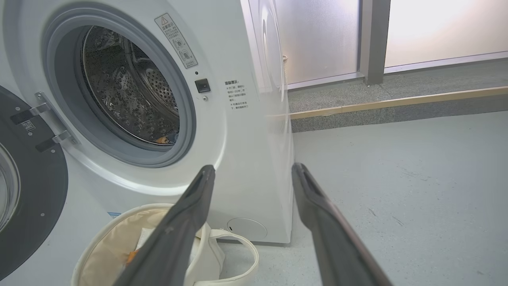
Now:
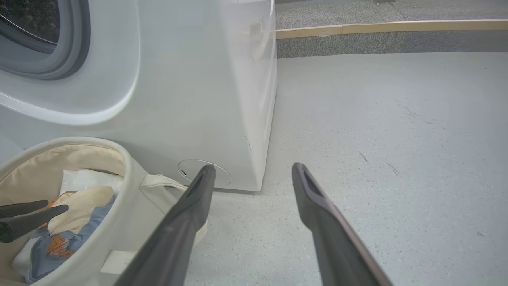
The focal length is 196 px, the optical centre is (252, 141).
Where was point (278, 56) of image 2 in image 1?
[293, 131]
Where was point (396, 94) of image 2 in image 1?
[394, 157]
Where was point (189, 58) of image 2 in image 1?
[249, 157]
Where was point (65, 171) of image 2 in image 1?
[143, 228]
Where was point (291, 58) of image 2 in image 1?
[304, 131]
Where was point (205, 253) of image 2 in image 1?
out of view
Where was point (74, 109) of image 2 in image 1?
[163, 184]
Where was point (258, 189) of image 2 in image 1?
[288, 241]
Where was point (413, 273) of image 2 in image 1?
out of view
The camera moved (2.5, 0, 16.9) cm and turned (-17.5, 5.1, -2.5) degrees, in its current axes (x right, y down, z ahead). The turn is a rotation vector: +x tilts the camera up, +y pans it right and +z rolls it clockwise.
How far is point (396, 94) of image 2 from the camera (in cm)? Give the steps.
Same point in image 1: (394, 157)
Lens distortion: small
Without the rotation = (394, 157) rotated by (17.5, -5.1, 2.5) degrees = (371, 103)
Parallax in x = 371 - 396 = -25 px
Pixels from centre = 371 - 252 = 119 px
Depth = (focal length * move right - pixels from centre * move ahead) / parallax = (196 * 2.5 - 119 * 16.9) / (-25) = (490 - 2011.1) / (-25) = -1521.1 / (-25) = 60.8 cm
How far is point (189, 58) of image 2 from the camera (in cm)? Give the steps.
Same point in image 1: (249, 157)
Lens distortion: small
Without the rotation = (249, 157) rotated by (17.5, -5.1, 2.5) degrees = (232, 96)
Parallax in x = 232 - 189 = 43 px
Pixels from centre = 232 - 252 = -20 px
Depth = (focal length * move right - pixels from centre * move ahead) / parallax = (196 * 2.5 - (-20) * 16.9) / 43 = (490 - (-338)) / 43 = 828 / 43 = 19.3 cm
